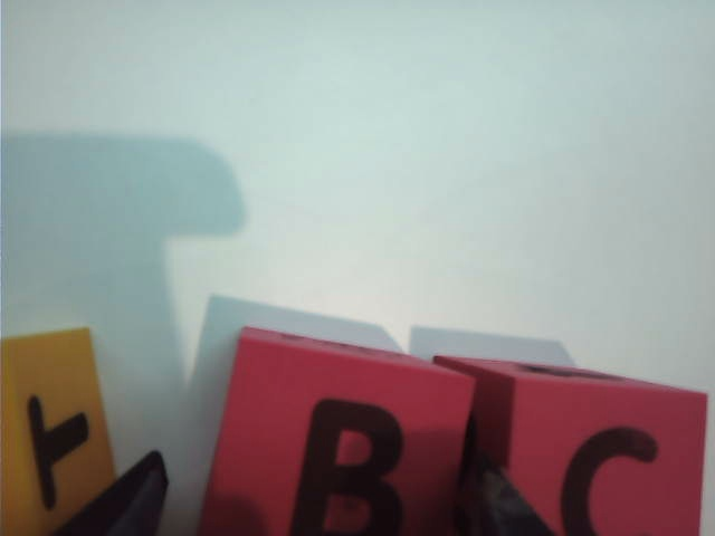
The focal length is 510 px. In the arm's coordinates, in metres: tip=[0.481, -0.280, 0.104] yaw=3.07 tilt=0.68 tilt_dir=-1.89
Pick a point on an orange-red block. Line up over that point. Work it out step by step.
Orange-red block: pixel (599, 451)
Spot straight below the gripper: (314, 466)
Error right in the image ≈ 0.064 m
Error up in the image ≈ 0.003 m
Image right, in the arm's axes = (cos(yaw), sin(yaw)) = (cos(3.07), sin(3.07)) = (-0.997, 0.072)
Image up, in the arm's axes = (-sin(yaw), cos(yaw)) = (-0.072, -0.997)
Move = error right × image right + error up × image up = 0.064 × (-0.997, 0.072) + 0.003 × (-0.072, -0.997) = (-0.064, 0.002) m
New position = tip + move = (0.481, -0.280) + (-0.064, 0.002) = (0.417, -0.278) m
Distance to move = √((-0.064)² + 0.002²) = 0.064 m
Lined up to begin with (within 0.02 m)? 0.064 ≥ 0.02, so no
